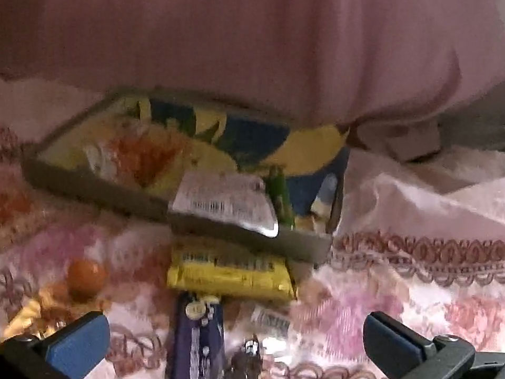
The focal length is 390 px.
Query: With respect to the orange ball, is the yellow packet on the right or the left as seen in the photo?
Result: right
Query: Would a person carrying the shallow tray at (106, 185) over to the yellow packet have to move it toward the right or the left side of the photo?
Result: right
Query: right or left: where does the purple bar have to go to get to the shallow tray at (106, 185)?
Result: left
Query: Should the shallow tray at (106, 185) go down or up in the frame in order to reach the orange ball?
Result: down
Query: Direction in the image for moving the purple bar to the yellow packet? Answer up or down.
Result: up
